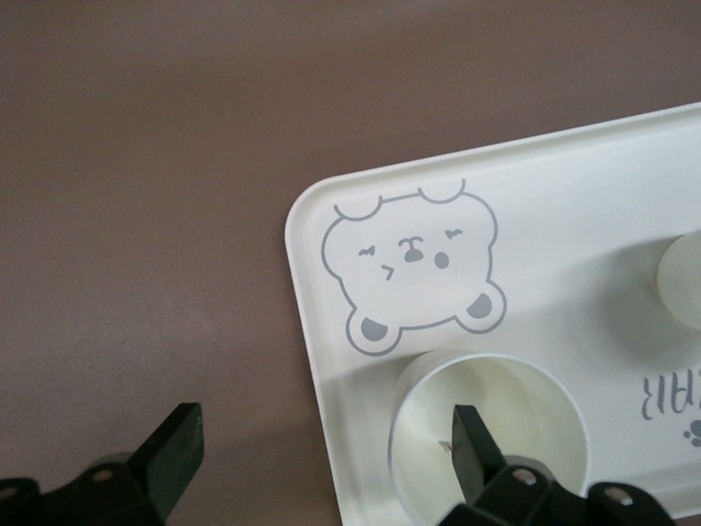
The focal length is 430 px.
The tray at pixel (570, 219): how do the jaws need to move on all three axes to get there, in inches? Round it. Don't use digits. Right: five inches / up: three inches / forward: four inches
